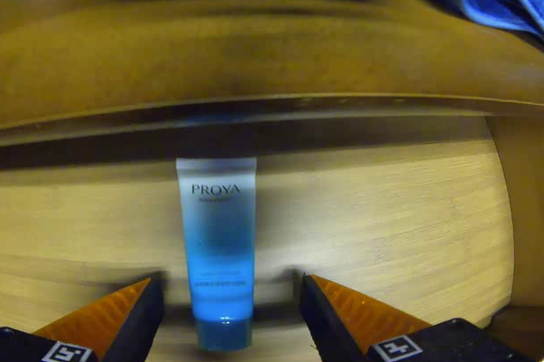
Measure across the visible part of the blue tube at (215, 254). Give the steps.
Physical size ≈ 3.3 cm
Edges: (185, 254), (255, 254)
Size in pixels = 255 - 185 = 70 px
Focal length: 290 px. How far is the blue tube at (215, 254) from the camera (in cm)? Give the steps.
Distance from the camera = focal length · physical size / size in pixels = 290 · 3.3 / 70 = 13.7 cm
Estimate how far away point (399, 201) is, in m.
0.17
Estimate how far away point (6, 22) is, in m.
0.09
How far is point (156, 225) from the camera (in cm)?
16.9
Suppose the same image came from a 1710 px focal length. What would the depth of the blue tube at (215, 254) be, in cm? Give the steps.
Distance from the camera = focal length · physical size / size in pixels = 1710 · 3.3 / 70 = 80.6 cm
